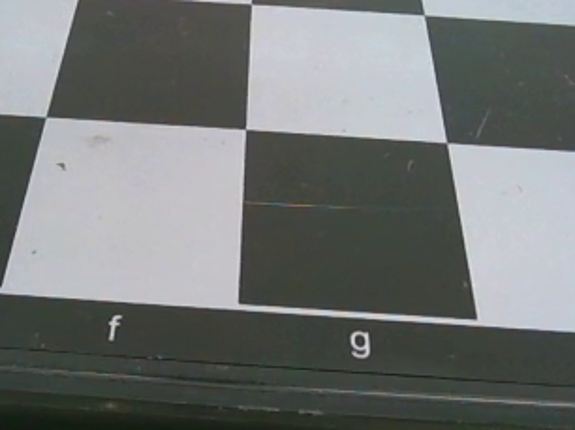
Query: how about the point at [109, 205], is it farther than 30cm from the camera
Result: no
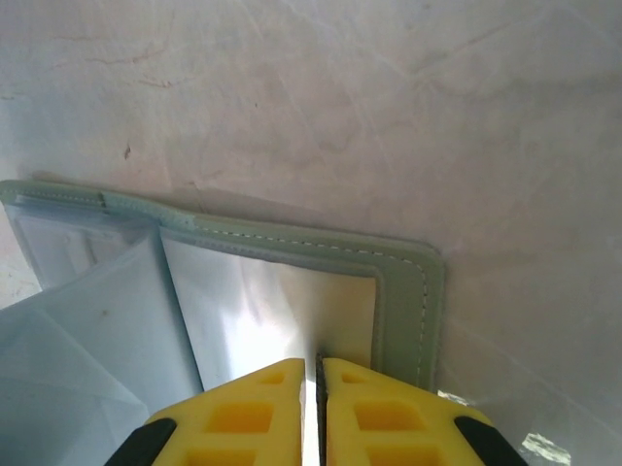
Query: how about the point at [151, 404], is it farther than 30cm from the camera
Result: no
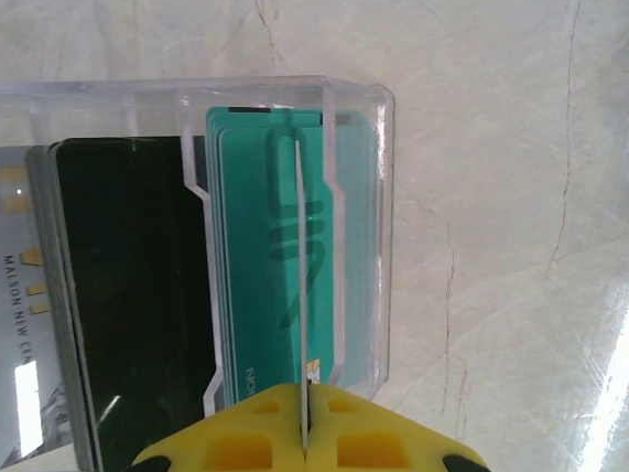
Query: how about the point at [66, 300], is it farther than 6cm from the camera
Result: yes
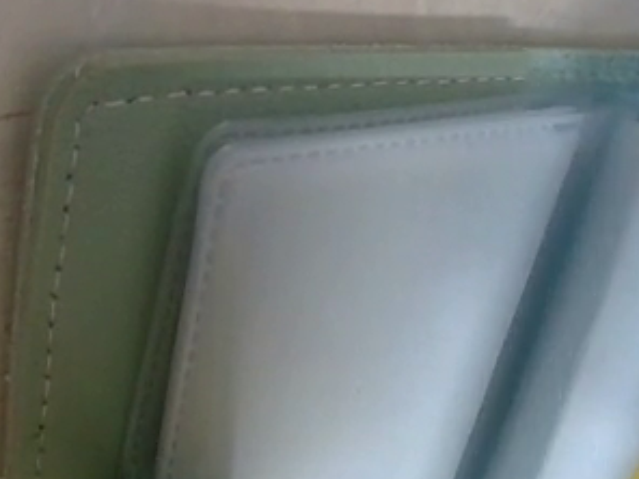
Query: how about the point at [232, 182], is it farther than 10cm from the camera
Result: no
